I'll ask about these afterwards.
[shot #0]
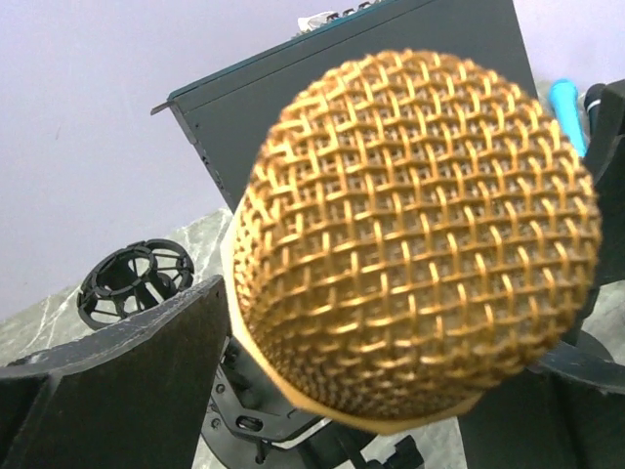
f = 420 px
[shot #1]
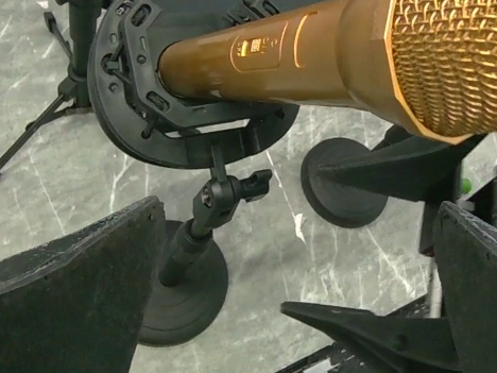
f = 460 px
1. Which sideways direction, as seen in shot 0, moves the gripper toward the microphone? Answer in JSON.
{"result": "right"}
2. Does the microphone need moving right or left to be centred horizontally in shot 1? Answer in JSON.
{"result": "left"}
